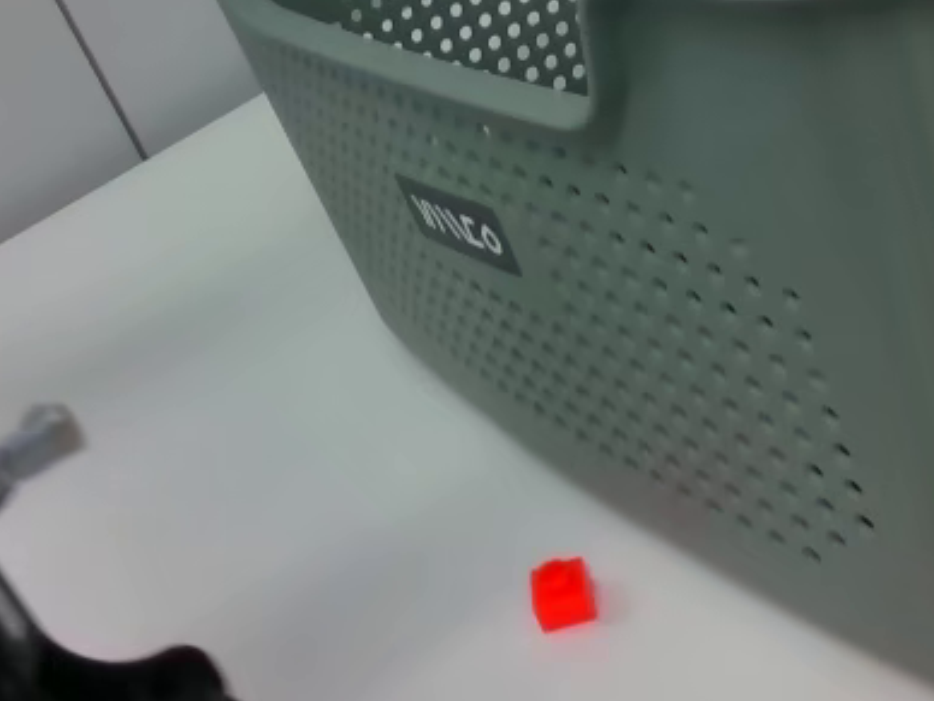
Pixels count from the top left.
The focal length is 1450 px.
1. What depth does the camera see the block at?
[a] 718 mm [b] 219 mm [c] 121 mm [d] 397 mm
[d]
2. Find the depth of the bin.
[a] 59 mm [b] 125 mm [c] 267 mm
[c]
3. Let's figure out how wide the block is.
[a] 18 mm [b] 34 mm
[a]
